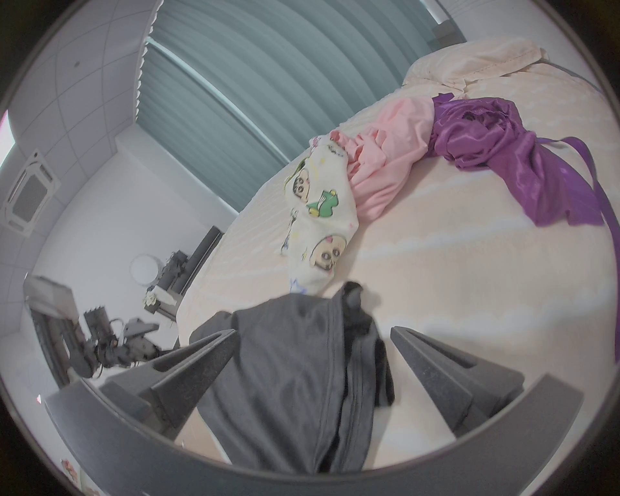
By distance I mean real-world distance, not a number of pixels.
<question>How distant is the spot at pixel column 355, row 235 from the spot at pixel column 188, row 150?</question>
<answer>2.82 metres</answer>
<question>Need depth of the spot at pixel column 203, row 136 from the camera.</question>
<answer>1.63 metres</answer>
<question>How far does the camera sit from the spot at pixel column 454, row 170?</question>
<answer>0.15 metres</answer>
